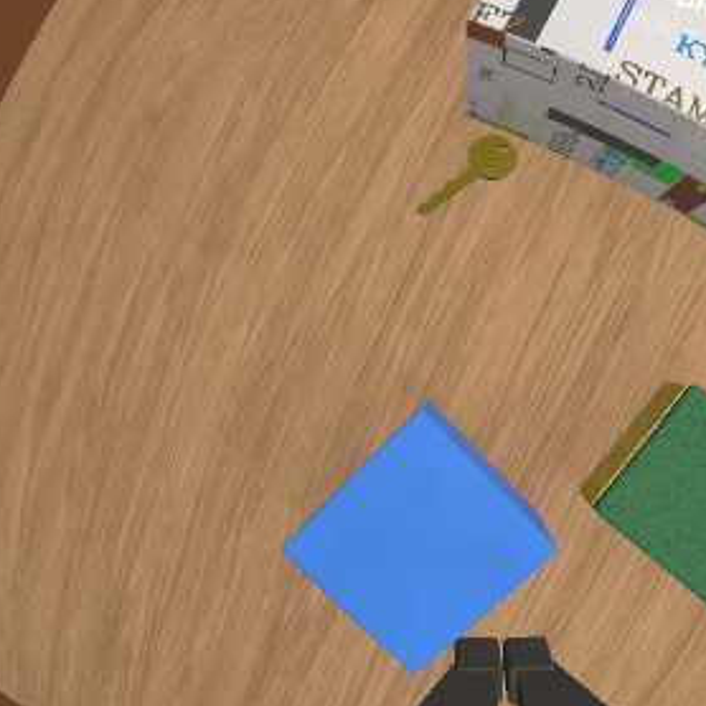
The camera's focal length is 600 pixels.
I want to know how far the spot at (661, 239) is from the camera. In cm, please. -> The picture puts the spot at (661, 239) at a depth of 24.6 centimetres.
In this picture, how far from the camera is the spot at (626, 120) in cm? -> The distance between the lens and the spot at (626, 120) is 19.2 centimetres.
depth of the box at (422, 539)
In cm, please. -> From the look of it, the box at (422, 539) is 21.1 centimetres from the camera.
